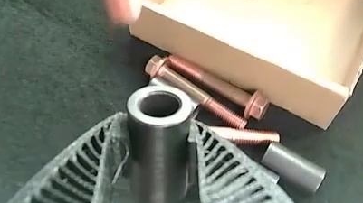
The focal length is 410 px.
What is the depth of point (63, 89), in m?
0.279
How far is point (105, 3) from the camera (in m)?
0.329
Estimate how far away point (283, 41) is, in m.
0.300
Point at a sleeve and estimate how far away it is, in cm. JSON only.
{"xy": [293, 167], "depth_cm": 22.6}
